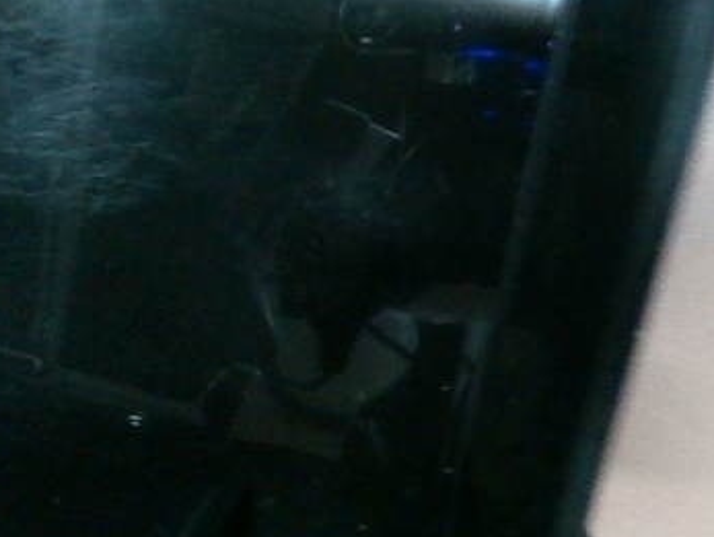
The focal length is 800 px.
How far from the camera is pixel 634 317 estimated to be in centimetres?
11.1

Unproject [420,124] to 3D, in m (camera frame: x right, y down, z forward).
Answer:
(0.015, -0.033, 0.180)

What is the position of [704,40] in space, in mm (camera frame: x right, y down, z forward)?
(43, -28, 92)

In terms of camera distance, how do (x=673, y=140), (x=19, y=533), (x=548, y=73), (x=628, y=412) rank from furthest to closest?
1. (x=19, y=533)
2. (x=628, y=412)
3. (x=548, y=73)
4. (x=673, y=140)

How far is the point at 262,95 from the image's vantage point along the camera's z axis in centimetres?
18.5

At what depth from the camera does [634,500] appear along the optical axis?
7.90 inches

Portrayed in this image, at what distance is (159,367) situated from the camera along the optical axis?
0.688 ft

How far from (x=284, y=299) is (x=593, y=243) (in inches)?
3.42

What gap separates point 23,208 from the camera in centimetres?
20.5

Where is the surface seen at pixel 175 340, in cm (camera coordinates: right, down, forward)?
(-4.5, 1.8, 20.7)

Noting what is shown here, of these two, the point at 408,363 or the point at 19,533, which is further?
the point at 19,533

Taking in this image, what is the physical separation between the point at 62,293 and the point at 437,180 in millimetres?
100

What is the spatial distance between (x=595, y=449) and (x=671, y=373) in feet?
0.265

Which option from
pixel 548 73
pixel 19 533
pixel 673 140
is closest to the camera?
pixel 673 140

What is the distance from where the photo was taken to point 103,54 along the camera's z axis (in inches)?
7.46

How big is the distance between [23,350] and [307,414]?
76mm

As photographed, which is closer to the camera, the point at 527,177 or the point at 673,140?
the point at 673,140

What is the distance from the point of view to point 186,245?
0.200 m

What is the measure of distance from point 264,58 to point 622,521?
146mm

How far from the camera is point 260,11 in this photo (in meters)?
0.180

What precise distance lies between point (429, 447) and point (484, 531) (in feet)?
0.082

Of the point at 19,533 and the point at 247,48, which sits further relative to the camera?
the point at 19,533

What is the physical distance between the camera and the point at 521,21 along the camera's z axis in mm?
168
